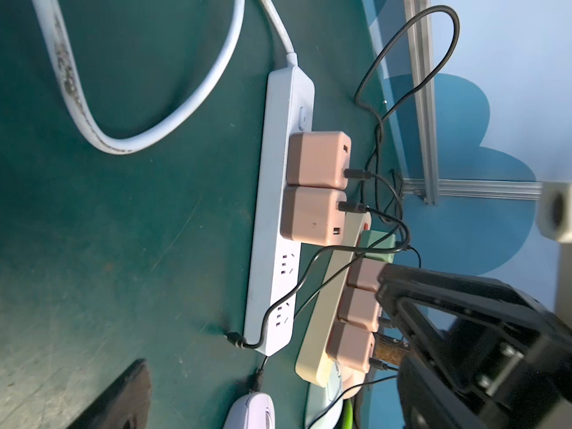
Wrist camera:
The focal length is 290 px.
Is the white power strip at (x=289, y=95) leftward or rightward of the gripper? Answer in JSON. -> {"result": "right"}
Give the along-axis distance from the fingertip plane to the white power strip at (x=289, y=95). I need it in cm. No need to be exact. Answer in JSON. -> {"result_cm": 17}
